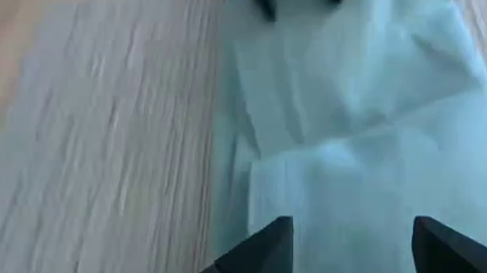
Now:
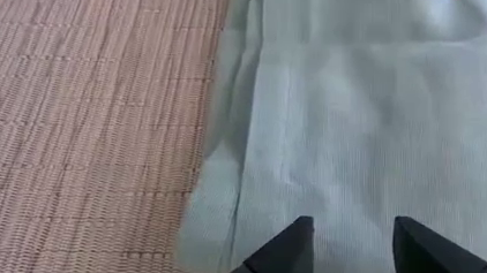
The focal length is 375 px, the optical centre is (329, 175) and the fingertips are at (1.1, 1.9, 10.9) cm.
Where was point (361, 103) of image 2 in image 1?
[362, 173]
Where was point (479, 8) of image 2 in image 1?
[458, 62]
